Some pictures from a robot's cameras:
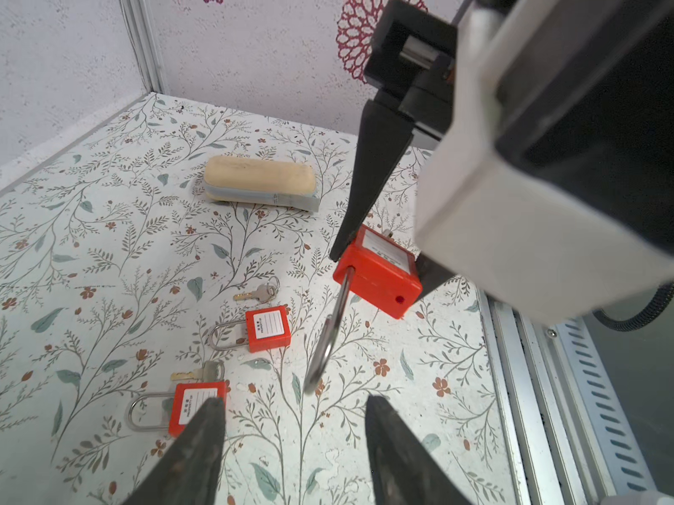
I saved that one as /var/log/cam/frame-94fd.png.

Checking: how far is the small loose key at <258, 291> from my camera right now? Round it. 34 centimetres or so.
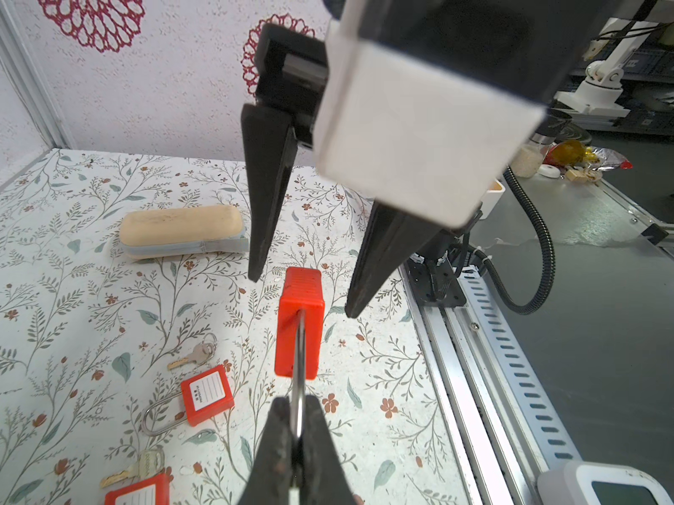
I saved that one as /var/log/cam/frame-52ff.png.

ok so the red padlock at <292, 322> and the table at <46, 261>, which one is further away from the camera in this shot The table lies farther out.
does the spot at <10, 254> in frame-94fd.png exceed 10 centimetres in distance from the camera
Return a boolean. true
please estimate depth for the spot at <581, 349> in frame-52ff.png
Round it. Its depth is about 42 centimetres.
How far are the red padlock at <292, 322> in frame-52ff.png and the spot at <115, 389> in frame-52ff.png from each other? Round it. Straight line: 28 centimetres.
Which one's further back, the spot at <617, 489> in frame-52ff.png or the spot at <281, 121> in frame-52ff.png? The spot at <617, 489> in frame-52ff.png lies farther out.
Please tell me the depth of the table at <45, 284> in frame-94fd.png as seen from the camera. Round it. Roughly 29 centimetres.
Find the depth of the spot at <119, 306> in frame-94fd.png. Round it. About 30 centimetres from the camera.
